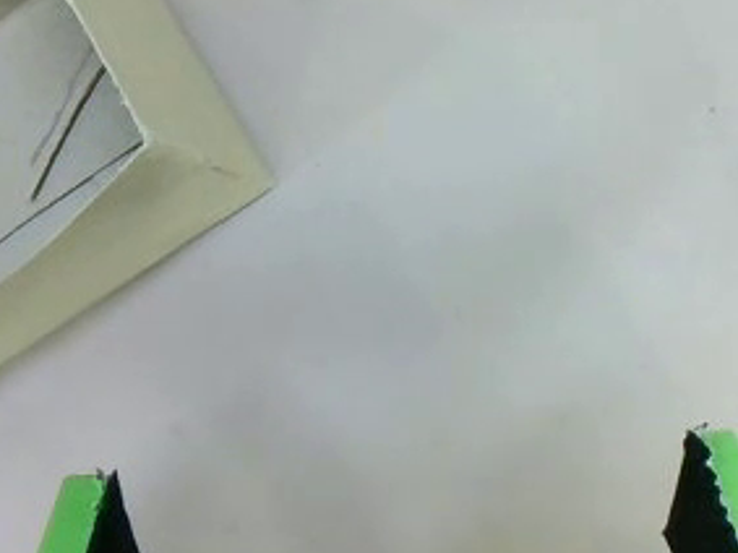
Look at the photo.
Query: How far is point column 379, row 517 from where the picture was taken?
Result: 239 mm
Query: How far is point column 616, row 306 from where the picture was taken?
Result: 233 mm
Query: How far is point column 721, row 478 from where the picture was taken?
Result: 114 mm
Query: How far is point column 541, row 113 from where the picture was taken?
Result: 237 mm
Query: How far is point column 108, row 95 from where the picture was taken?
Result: 251 mm
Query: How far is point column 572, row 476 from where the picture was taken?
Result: 233 mm
